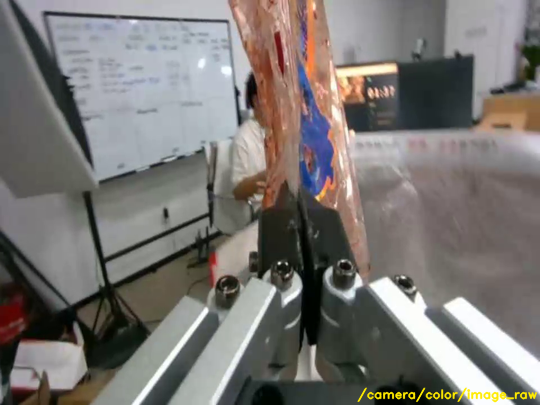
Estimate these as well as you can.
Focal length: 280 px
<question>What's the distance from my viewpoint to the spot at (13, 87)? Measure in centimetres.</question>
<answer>Approximately 103 cm.</answer>
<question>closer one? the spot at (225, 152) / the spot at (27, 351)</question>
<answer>The spot at (27, 351).</answer>
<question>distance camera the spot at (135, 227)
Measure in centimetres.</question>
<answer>Approximately 272 cm.</answer>
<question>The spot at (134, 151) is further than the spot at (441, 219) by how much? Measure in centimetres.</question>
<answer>Approximately 217 cm.</answer>
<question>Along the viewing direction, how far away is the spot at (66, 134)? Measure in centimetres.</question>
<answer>Approximately 116 cm.</answer>
